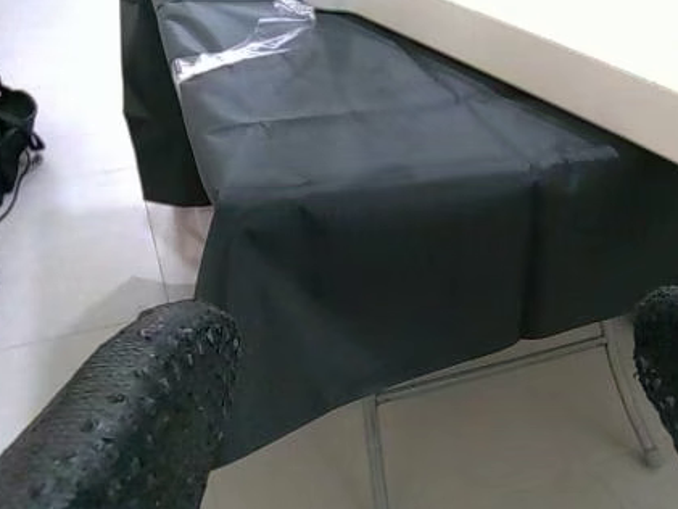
point (348, 387) camera range - 32.6 cm.
the black cloth at (358, 168) depth - 30.6 cm.
point (295, 368) z distance from camera - 31.3 cm.
Euclidean distance the black cloth at (358, 168) to point (564, 92) - 13.8 cm.
distance point (374, 145) to point (527, 136) - 8.2 cm.
point (564, 92) depth from viewpoint - 35.7 cm.
point (653, 132) depth from viewpoint - 32.2 cm.
point (374, 145) distance from viewpoint - 32.3 cm.
